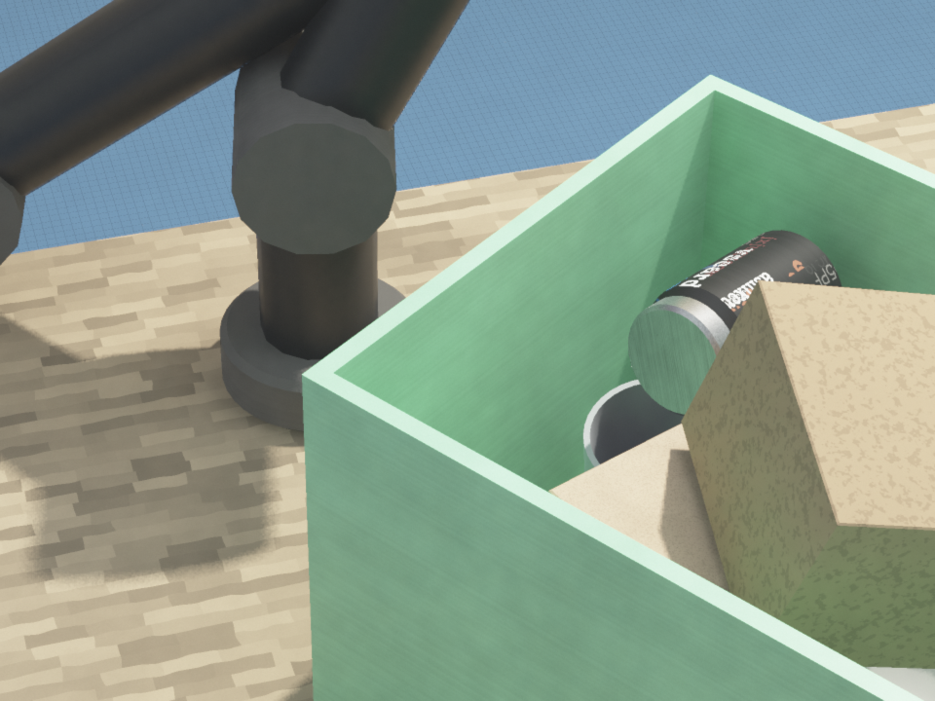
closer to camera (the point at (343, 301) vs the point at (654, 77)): the point at (343, 301)
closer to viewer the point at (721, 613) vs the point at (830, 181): the point at (721, 613)
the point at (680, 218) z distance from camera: 137 cm
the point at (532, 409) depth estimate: 133 cm
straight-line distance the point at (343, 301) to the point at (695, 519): 32 cm
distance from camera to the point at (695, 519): 119 cm
